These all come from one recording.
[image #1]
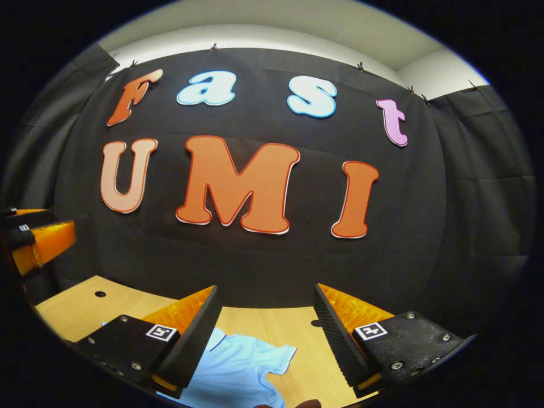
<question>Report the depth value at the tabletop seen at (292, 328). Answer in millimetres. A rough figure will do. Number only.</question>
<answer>462</answer>
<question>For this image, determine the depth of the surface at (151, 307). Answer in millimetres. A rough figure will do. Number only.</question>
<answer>420</answer>
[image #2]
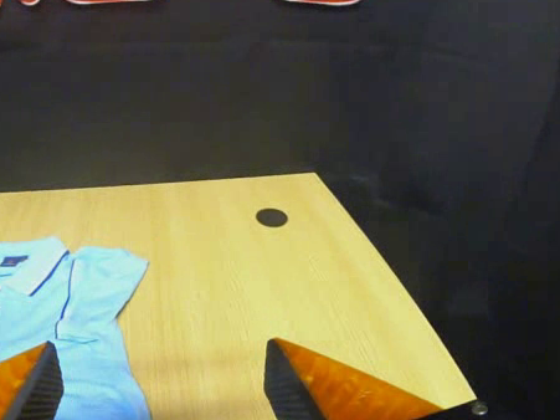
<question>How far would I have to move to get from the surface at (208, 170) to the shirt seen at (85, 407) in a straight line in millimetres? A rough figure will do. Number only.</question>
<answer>511</answer>
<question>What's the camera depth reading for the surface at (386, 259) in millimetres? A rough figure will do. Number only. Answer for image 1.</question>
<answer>657</answer>
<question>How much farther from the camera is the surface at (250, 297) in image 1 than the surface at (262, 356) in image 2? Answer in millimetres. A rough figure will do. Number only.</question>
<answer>159</answer>
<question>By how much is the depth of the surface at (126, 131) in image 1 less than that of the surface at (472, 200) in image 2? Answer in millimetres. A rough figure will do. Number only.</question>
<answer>304</answer>
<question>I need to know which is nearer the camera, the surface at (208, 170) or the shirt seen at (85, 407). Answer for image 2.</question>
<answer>shirt seen at (85, 407)</answer>
